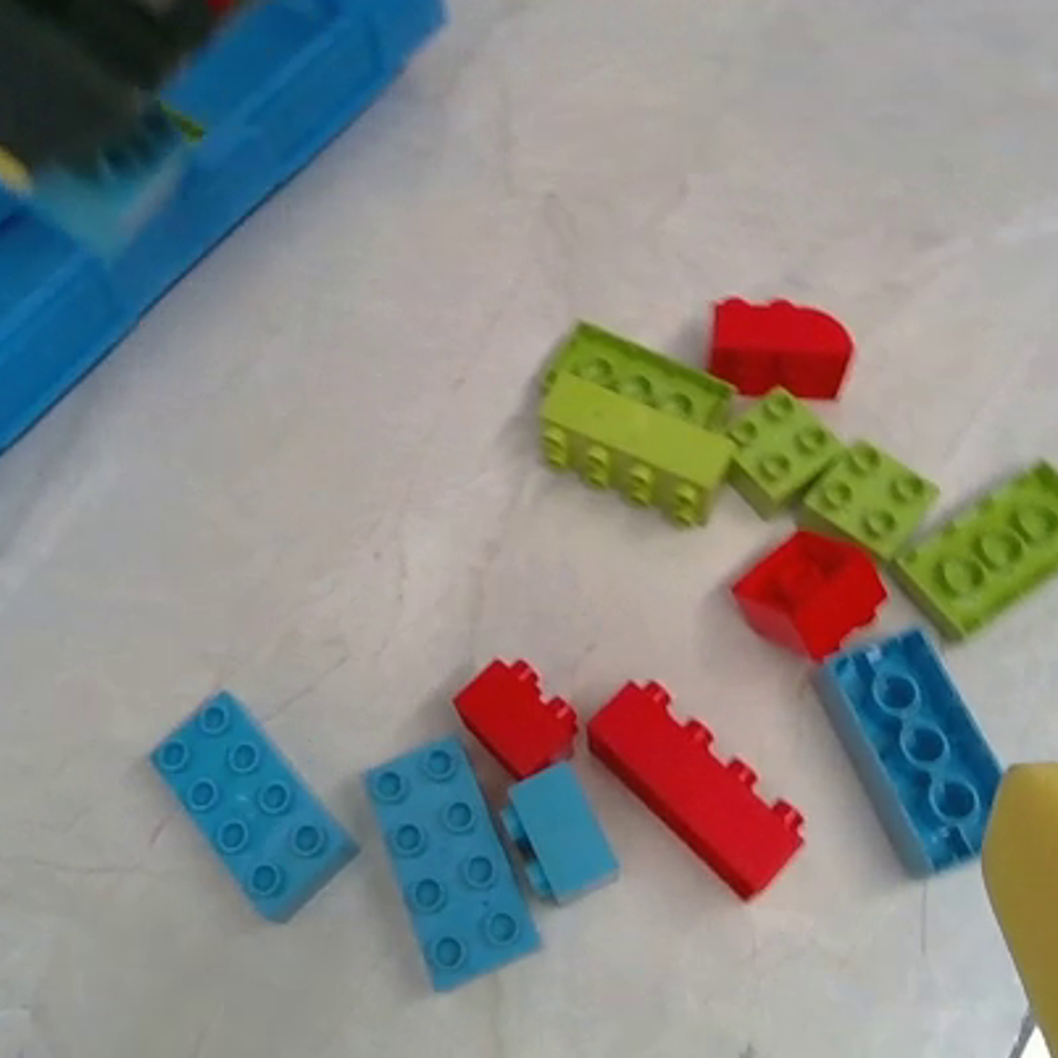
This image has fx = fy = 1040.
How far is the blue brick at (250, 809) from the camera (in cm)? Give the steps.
Real size ≈ 6.5 cm
Edge pixels: (183, 727), (317, 889)
Size in pixels = √((317 − 183)² + (889 − 727)²) = 210 px
Depth = focal length × real size / size in pixels = 1040 × 6.5 / 210 = 32.2 cm
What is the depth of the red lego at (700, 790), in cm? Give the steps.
Real size ≈ 6.2 cm
Edge pixels: (609, 704), (783, 868)
Size in pixels = √((783 − 609)² + (868 − 704)²) = 239 px
Depth = focal length × real size / size in pixels = 1040 × 6.2 / 239 = 27.0 cm
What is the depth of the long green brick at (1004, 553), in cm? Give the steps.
Real size ≈ 3.1 cm
Edge pixels: (973, 507), (1031, 591)
Size in pixels = √((1031 − 973)² + (591 − 507)²) = 102 px
Depth = focal length × real size / size in pixels = 1040 × 3.1 / 102 = 31.6 cm
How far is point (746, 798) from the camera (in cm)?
28.2
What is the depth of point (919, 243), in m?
0.401
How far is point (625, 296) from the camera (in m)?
0.406
